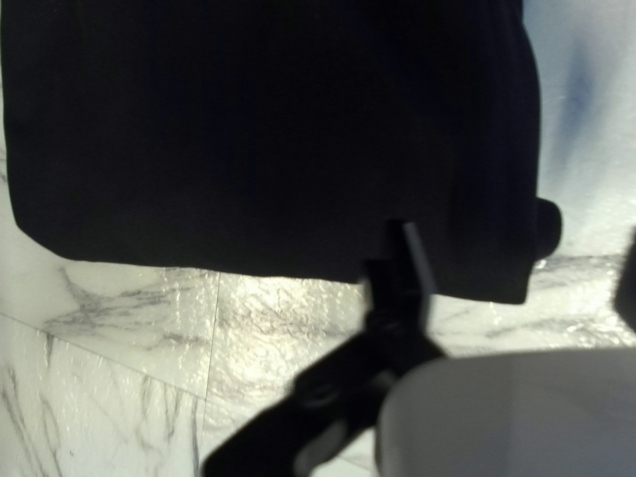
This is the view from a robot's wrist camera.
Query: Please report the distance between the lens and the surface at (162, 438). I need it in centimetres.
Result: Depth: 32.3 cm.
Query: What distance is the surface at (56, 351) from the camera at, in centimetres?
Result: Maybe 34.0 cm.
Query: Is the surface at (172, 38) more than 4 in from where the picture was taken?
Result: Yes.
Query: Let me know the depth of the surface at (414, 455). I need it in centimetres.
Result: I'd estimate 6.3 cm.
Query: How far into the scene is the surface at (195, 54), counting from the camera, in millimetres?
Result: Approximately 195 mm.
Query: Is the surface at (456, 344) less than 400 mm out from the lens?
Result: Yes.
